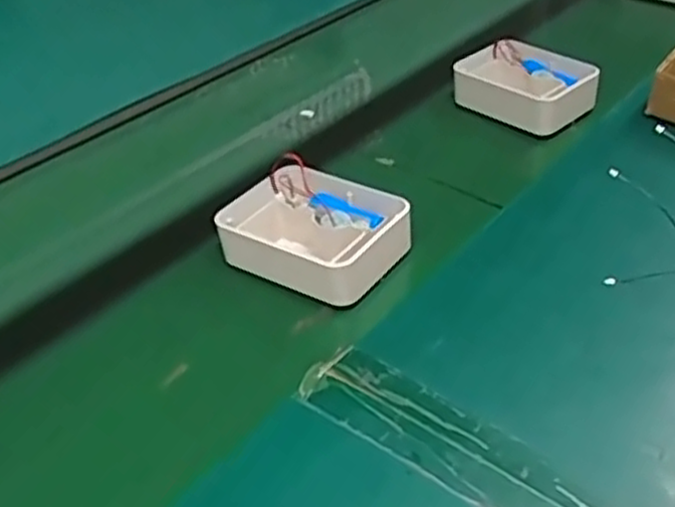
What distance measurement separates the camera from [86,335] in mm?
550

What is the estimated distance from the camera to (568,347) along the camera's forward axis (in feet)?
1.653

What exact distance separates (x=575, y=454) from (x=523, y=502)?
45mm

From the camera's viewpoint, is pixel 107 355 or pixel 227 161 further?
pixel 227 161

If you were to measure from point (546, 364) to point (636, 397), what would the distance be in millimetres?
61

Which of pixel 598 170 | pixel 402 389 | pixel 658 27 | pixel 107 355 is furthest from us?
pixel 658 27

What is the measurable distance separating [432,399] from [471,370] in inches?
1.33

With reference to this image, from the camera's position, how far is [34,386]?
52.1 centimetres

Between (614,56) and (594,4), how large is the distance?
0.245 ft

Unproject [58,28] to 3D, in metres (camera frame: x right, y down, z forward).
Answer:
(-0.336, -0.274, 1.014)

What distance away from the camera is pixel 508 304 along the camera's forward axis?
1.771 feet

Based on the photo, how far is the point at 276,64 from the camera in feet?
2.963

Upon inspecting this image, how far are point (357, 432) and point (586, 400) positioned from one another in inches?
5.72

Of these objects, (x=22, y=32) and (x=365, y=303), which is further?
(x=22, y=32)

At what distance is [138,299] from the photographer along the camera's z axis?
0.571 metres

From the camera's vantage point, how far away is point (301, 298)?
22.78 inches

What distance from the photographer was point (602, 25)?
1.015 meters

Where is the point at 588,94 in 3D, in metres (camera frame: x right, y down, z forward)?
(0.248, -0.158, 0.738)

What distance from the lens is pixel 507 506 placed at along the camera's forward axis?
1.368 ft

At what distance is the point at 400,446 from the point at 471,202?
276 mm

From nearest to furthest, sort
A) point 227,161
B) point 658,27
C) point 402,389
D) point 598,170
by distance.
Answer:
point 402,389
point 598,170
point 227,161
point 658,27

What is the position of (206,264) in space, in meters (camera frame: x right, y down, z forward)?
(-0.096, 0.008, 0.596)

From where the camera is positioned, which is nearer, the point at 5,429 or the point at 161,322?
the point at 5,429
